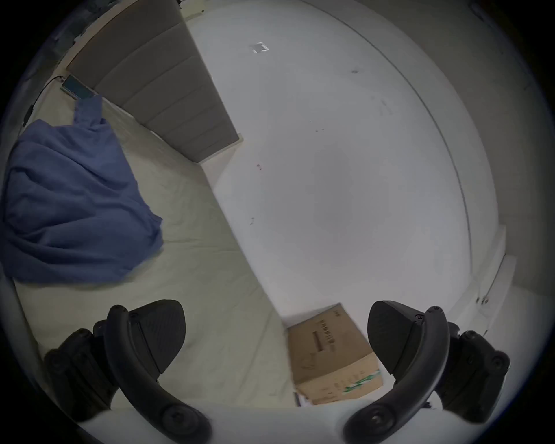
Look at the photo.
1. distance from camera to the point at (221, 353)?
Approximately 36.6 centimeters.
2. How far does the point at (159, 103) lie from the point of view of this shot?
42.5 centimeters, roughly.
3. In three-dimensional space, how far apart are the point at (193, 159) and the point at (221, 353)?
They're about 106.7 centimeters apart.
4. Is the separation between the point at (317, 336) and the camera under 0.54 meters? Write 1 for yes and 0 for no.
0
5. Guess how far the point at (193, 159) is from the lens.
Estimated at 94.3 centimeters.
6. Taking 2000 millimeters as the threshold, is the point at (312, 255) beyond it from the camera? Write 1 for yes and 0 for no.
0
